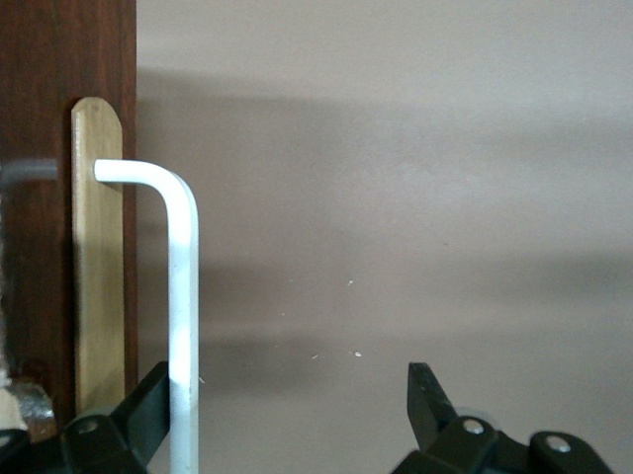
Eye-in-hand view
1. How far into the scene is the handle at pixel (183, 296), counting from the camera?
12.8 centimetres.
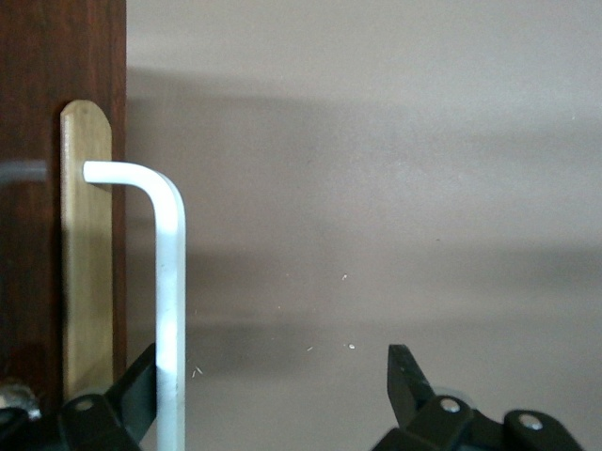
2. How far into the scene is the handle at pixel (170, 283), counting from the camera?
12.7 centimetres.
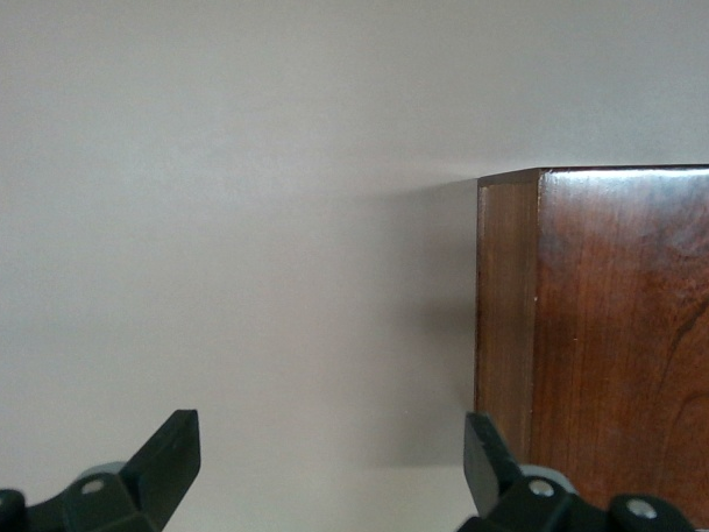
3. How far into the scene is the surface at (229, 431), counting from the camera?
65.2 centimetres.
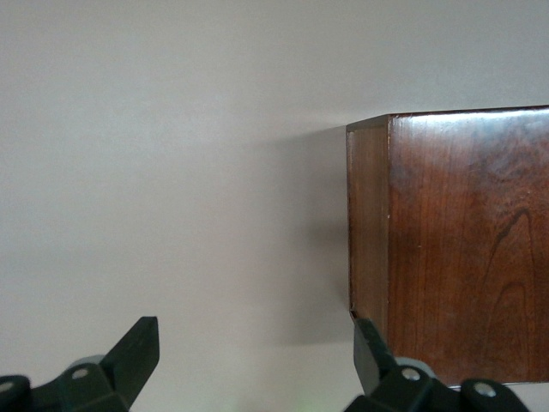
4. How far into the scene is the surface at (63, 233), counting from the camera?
60.0 centimetres.
